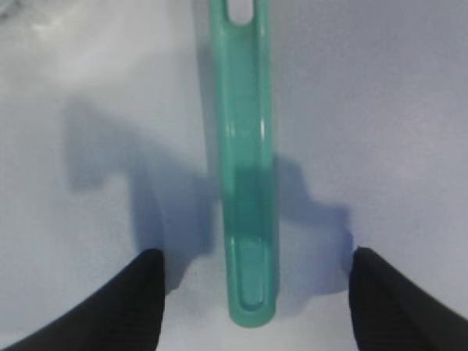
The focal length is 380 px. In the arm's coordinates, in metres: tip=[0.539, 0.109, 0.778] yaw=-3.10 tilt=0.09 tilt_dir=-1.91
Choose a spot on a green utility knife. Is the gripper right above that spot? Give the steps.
Green utility knife: pixel (240, 46)
Going straight down, the gripper lands at: (258, 288)
Offset right in the image ≈ -0.005 m
Offset up in the image ≈ 0.071 m
Image right, in the arm's axes = (cos(yaw), sin(yaw)) = (cos(-3.10), sin(-3.10)) = (-0.999, -0.042)
Image up, in the arm's axes = (-sin(yaw), cos(yaw)) = (0.042, -0.999)
Move = offset right × image right + offset up × image up = -0.005 × (-0.999, -0.042) + 0.071 × (0.042, -0.999) = (0.008, -0.071) m
Target = tip + move = (0.539, 0.109) + (0.008, -0.071) = (0.547, 0.038) m
Length of the move = √(0.008² + (-0.071)²) = 0.071 m
Lined up (within 0.02 m)? 0.071 ≥ 0.02, so no
